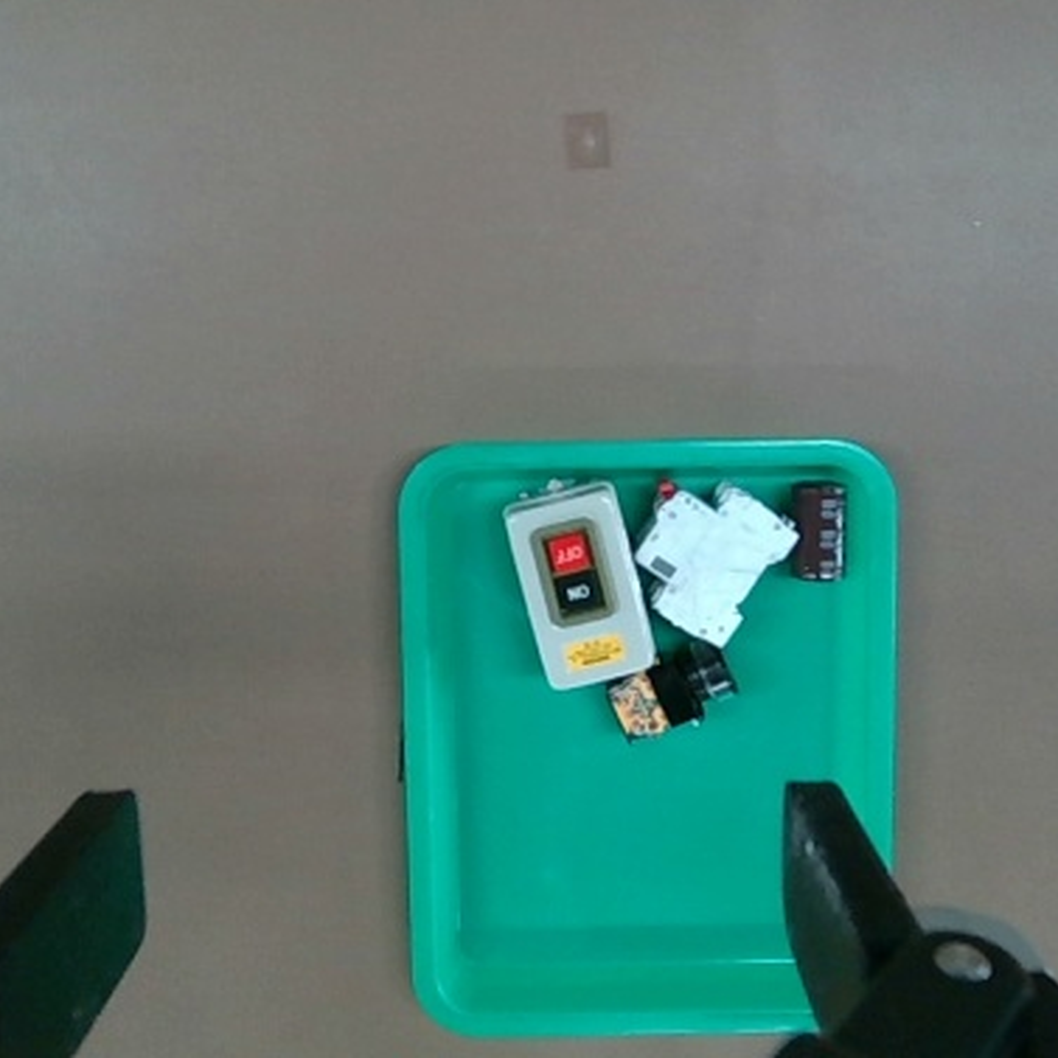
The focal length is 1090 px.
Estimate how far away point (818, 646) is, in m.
0.60
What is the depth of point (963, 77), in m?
0.58
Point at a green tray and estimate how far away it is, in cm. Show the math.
Location: (593, 874)
Edge pixels: (404, 740), (892, 734)
Apparent size = √((892 - 404)² + (740 - 734)²) = 488 px
Physical size ≈ 26.5 cm
Depth = focal length × physical size / apparent size = 1090 × 26.5 / 488 = 59.2 cm
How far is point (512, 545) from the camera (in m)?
0.55
